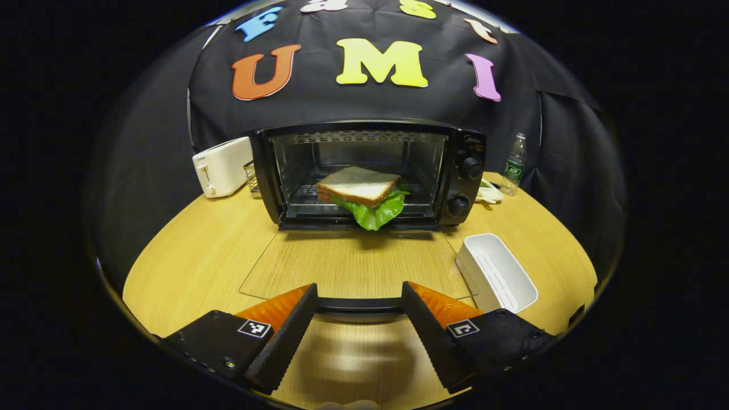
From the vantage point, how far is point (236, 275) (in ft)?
0.726

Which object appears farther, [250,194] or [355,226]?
[250,194]

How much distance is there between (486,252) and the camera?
24.2 cm

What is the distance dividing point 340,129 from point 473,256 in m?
0.249

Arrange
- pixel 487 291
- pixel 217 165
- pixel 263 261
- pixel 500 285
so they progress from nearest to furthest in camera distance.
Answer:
pixel 487 291, pixel 500 285, pixel 263 261, pixel 217 165

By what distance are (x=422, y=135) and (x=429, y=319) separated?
24.2 cm

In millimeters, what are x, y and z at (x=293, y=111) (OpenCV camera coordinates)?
(-250, -397, 534)

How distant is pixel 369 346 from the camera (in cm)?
14.3

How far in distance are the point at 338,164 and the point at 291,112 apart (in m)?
0.343

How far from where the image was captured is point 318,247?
285 millimetres

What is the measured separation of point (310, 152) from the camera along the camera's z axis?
404 mm

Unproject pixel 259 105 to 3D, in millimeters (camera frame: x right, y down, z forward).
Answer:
(-391, -447, 503)

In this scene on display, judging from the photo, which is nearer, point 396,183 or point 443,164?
point 443,164

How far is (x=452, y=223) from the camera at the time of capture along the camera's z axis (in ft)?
0.948

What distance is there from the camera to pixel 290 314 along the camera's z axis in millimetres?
88

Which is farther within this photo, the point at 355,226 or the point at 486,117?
the point at 486,117

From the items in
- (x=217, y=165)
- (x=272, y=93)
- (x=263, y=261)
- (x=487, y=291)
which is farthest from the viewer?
(x=272, y=93)

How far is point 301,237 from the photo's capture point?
30.7 cm

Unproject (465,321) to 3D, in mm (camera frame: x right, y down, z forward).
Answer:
(54, 68, 66)

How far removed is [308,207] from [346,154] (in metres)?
0.199

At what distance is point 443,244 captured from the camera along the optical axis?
0.283 meters

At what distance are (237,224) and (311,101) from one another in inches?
20.32

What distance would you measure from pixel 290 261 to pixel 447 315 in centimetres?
24.1
